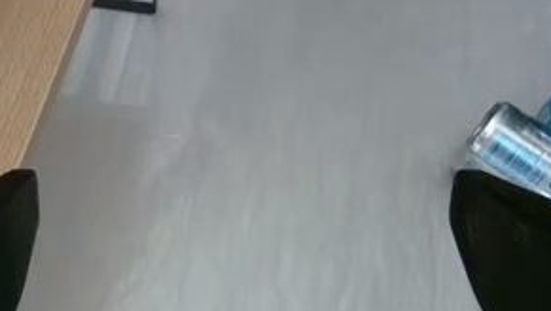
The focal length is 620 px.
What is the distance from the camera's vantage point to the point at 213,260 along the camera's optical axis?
36.5cm

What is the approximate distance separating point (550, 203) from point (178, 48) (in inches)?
14.63

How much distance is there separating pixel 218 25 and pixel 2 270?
1.276ft

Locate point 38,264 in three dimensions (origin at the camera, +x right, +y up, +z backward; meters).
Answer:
(-0.137, -0.063, -0.346)

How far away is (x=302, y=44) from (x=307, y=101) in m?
0.052

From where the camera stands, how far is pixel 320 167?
40.8cm

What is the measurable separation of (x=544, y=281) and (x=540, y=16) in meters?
0.471

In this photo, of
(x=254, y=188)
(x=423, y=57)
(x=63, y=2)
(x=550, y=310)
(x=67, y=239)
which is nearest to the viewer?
(x=550, y=310)

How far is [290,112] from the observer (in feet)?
1.401

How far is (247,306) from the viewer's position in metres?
0.355

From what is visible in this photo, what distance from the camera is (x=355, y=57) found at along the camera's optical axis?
46.1cm

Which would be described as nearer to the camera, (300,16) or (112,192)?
(112,192)

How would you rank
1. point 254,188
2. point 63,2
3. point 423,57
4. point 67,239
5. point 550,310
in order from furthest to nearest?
point 423,57, point 254,188, point 67,239, point 63,2, point 550,310

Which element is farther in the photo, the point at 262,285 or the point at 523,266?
the point at 262,285

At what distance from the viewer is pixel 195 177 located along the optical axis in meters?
0.391

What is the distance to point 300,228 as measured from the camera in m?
0.385

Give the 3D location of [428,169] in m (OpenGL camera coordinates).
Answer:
(0.097, -0.008, -0.420)

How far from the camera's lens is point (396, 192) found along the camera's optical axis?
408 millimetres

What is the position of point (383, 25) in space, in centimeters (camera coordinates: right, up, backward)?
(8.2, 10.1, -48.2)

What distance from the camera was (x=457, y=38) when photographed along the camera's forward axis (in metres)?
0.485

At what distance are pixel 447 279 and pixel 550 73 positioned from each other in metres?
0.193

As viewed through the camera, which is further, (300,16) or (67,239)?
(300,16)

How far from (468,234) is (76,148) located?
323 millimetres
